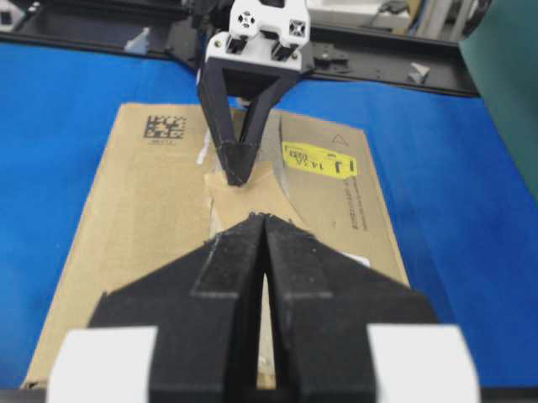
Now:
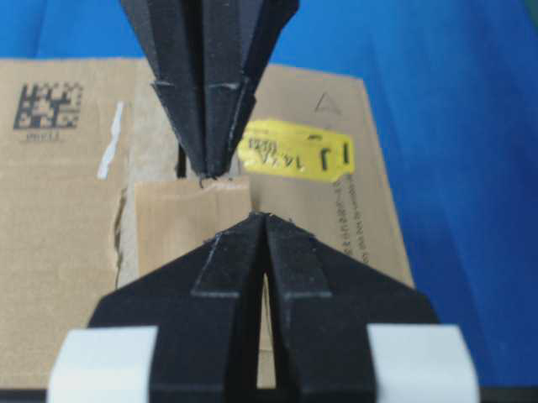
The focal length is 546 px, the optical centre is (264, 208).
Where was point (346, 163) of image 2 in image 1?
[352, 170]
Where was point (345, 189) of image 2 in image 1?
[351, 183]
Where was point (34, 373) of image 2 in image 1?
[166, 248]
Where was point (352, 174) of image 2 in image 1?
[355, 176]
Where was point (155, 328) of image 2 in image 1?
on the gripper
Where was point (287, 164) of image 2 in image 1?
[313, 166]
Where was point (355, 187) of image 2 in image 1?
[357, 184]
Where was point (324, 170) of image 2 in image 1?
[338, 172]
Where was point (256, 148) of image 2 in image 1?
[294, 156]
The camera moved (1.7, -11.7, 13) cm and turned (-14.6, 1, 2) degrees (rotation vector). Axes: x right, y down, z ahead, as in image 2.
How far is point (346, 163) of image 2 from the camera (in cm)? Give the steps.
Same point in image 1: (352, 170)
Lens distortion: small
Without the rotation = (352, 170) rotated by (14.6, -1, -2) degrees = (343, 22)
Parallax in y = 22 − 163 = -141 px
Pixels from centre = 22 − 208 = -186 px
Depth = (focal length × move down − pixels from centre × move ahead) ÷ parallax = (546 × (-11.7) − (-186) × 13) ÷ (-141) = (-6388.2 − (-2418)) ÷ (-141) = -3970.2 ÷ (-141) = 28.2 cm
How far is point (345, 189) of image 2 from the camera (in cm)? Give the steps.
Same point in image 1: (351, 183)
Lens distortion: small
Without the rotation = (351, 183) rotated by (14.6, -1, -2) degrees = (342, 36)
Parallax in y = 36 − 189 = -153 px
Pixels from centre = 36 − 208 = -172 px
Depth = (focal length × move down − pixels from centre × move ahead) ÷ parallax = (546 × (-11.7) − (-172) × 13) ÷ (-153) = (-6388.2 − (-2236)) ÷ (-153) = -4152.2 ÷ (-153) = 27.1 cm
